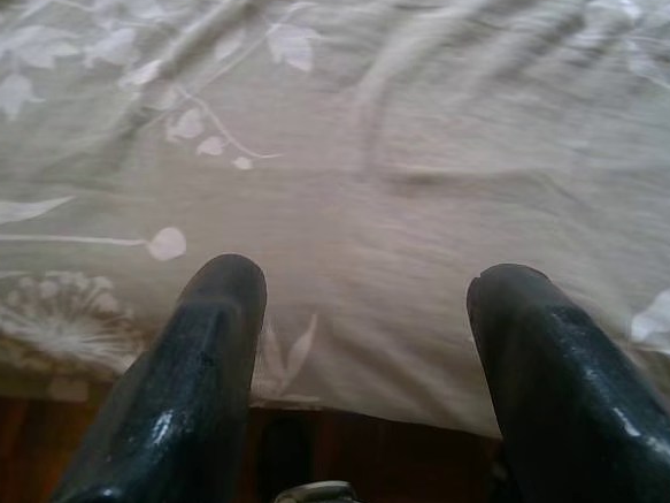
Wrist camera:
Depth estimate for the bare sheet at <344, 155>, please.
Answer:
29.4 cm
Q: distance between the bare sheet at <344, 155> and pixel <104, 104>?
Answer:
15.2 cm
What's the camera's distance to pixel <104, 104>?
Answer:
28.6 cm
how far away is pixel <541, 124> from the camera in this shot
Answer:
31.1 cm
